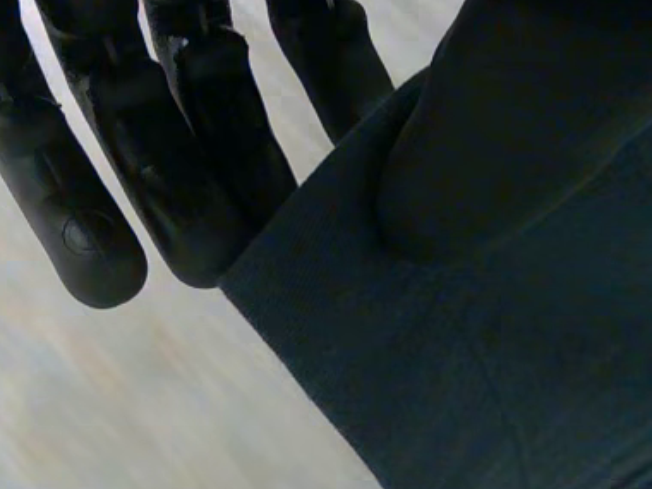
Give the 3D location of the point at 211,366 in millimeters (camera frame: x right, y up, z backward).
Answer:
(-104, -111, -602)

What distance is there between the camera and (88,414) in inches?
23.21

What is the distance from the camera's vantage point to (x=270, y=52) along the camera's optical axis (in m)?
0.662

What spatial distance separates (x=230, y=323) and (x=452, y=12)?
1.205 feet

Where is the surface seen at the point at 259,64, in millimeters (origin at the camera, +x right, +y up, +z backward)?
(-64, 173, -659)

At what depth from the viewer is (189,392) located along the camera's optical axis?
59.7cm

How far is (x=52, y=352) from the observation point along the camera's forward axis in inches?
23.58

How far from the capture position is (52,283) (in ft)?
2.000

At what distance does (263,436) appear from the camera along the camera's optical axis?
591mm

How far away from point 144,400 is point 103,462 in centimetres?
6.6

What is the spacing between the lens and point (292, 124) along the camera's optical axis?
648 mm

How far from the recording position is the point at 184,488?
0.580 metres

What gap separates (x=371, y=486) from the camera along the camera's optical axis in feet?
1.922

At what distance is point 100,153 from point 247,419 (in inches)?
11.28

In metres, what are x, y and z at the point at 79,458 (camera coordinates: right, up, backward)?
(-0.222, -0.193, -0.582)
